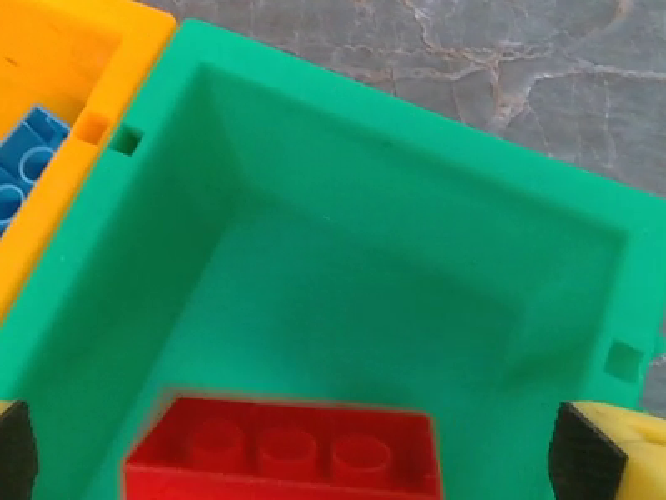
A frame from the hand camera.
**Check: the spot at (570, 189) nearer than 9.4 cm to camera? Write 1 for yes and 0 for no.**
0

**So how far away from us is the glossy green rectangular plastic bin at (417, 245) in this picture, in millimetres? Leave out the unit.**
189

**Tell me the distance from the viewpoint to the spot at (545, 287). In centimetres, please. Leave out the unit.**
17.5

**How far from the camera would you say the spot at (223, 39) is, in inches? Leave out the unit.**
5.9

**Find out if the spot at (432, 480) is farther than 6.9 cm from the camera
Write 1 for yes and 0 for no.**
1

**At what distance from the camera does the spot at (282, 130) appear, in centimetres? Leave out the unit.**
16.1

